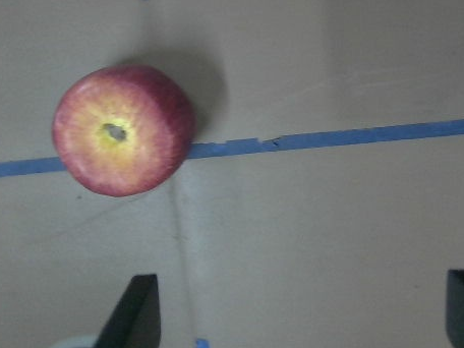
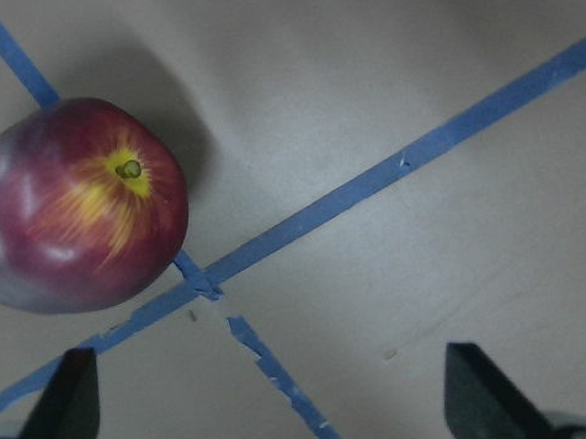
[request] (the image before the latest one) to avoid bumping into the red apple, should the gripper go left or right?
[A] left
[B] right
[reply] [B]
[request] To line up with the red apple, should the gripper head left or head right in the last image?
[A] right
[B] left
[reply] [B]
